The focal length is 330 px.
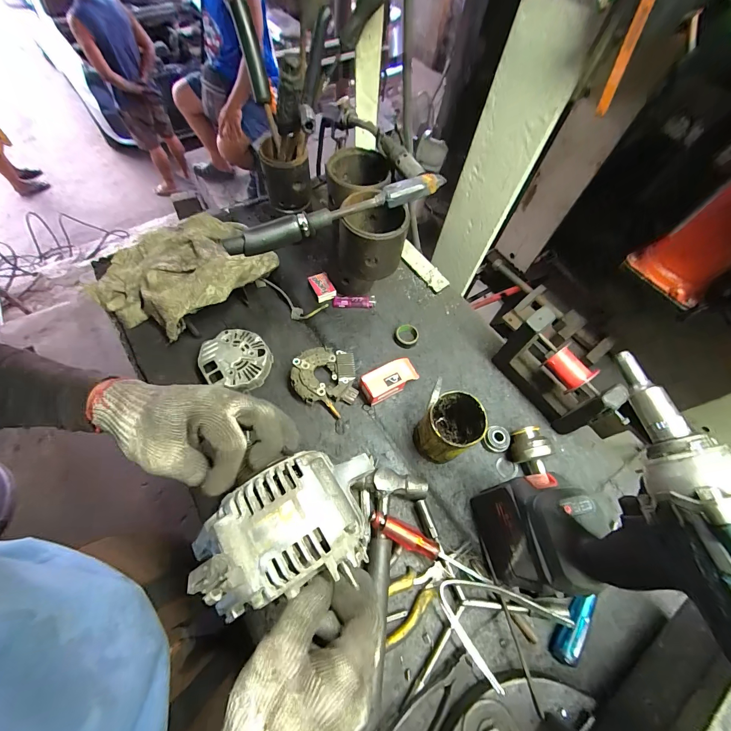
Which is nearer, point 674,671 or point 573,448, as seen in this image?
point 674,671

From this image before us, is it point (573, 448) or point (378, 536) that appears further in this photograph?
point (573, 448)

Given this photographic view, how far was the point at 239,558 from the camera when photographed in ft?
0.815

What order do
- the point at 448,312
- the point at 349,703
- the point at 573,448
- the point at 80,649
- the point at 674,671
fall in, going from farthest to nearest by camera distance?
1. the point at 448,312
2. the point at 573,448
3. the point at 674,671
4. the point at 80,649
5. the point at 349,703

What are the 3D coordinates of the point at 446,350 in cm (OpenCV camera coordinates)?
(14.9, -2.7, 60.6)

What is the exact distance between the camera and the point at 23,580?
28.2 centimetres

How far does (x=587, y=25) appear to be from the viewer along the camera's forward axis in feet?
1.345

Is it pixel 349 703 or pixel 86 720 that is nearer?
pixel 349 703

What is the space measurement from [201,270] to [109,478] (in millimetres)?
1139

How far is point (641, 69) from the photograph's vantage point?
561mm

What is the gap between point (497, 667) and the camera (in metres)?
0.399

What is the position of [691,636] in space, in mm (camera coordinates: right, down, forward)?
(358, 298, 362)

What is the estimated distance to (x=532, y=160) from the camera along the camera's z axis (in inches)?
21.37

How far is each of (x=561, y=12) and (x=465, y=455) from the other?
614mm

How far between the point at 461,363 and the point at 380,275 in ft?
0.780

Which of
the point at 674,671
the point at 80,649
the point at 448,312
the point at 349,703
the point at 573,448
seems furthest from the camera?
the point at 448,312

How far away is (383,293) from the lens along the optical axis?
0.642 m

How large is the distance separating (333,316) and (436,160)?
1.419 m

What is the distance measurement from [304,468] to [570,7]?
25.22 inches

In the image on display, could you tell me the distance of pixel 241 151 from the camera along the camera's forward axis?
194.9 cm

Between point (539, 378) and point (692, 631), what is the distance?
0.333 m

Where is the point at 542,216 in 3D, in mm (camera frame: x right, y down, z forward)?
(480, -402, 891)

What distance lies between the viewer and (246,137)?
187.8 cm
